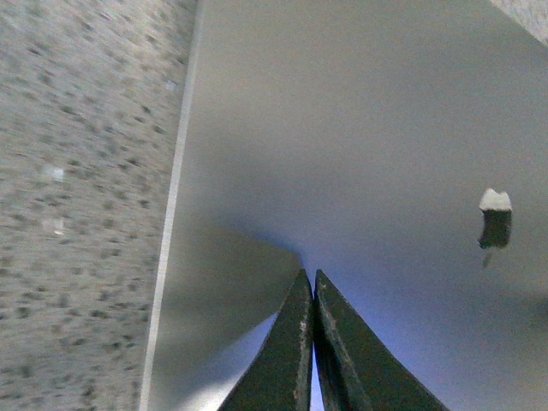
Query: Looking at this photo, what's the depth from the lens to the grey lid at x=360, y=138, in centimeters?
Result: 11.3 centimeters
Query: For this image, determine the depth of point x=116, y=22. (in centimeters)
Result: 8.9 centimeters
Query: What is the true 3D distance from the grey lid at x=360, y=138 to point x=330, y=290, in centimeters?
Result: 5.5 centimeters
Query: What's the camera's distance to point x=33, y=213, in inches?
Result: 3.1 inches
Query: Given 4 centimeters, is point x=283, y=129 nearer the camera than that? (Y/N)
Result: N
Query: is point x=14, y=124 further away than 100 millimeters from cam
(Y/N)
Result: N
